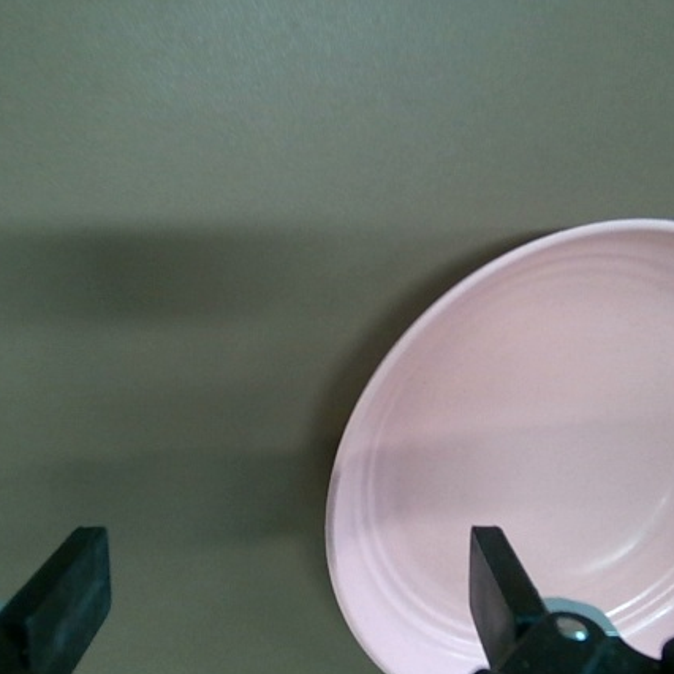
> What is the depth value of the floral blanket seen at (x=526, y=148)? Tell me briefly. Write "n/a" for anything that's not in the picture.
n/a
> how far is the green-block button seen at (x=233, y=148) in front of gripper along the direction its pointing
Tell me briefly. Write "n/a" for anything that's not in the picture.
n/a
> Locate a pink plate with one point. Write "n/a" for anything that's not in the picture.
(x=594, y=445)
